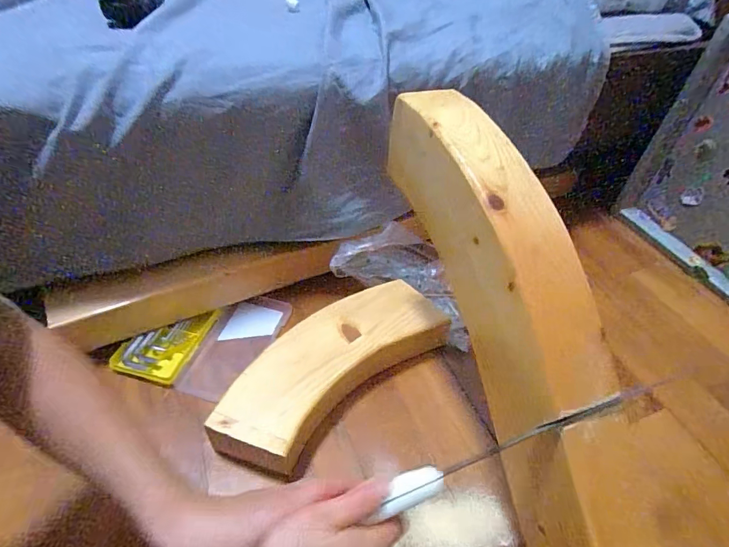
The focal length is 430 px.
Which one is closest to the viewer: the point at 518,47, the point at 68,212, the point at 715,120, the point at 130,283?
the point at 68,212

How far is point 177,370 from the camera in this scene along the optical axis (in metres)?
0.609

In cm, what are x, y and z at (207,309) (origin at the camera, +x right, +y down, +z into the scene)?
(-24.3, 5.5, 66.1)

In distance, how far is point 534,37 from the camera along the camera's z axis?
670mm

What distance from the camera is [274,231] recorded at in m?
0.619

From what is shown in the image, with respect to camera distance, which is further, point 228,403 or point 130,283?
point 130,283

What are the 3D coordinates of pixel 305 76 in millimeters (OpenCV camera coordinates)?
(-73, -241, 523)

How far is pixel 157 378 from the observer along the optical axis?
0.593m

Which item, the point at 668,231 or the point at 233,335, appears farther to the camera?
the point at 668,231

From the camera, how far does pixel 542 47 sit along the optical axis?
0.658m

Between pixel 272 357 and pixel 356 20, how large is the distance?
0.497 metres

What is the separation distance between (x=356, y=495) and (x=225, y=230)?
40.6 cm

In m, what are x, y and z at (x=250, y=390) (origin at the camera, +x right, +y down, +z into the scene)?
(-0.141, 0.143, 0.525)

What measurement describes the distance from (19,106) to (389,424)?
0.558m

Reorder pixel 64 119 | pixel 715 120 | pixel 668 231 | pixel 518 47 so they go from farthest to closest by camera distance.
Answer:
pixel 668 231 → pixel 715 120 → pixel 518 47 → pixel 64 119

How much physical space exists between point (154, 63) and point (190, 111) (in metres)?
0.063

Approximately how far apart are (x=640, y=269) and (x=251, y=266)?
2.528 feet

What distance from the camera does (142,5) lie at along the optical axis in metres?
0.548

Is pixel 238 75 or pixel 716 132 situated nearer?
pixel 238 75

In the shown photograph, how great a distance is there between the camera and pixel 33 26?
517 millimetres

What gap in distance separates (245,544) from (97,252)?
1.344 feet

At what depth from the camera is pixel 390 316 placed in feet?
2.027

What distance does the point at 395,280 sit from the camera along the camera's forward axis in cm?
66.5
